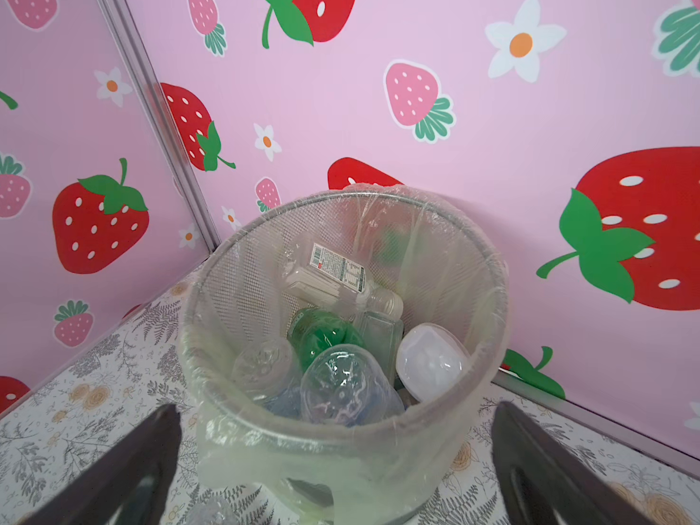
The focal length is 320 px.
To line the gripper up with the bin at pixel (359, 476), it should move 1.4 centimetres to the right and 10.4 centimetres down.
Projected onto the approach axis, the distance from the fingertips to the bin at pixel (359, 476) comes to 4.3 centimetres.
